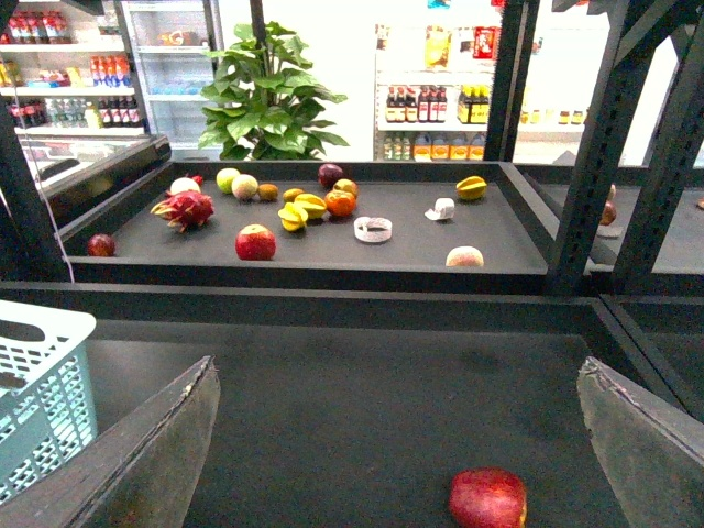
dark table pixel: (363, 418)
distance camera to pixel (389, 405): 0.669 meters
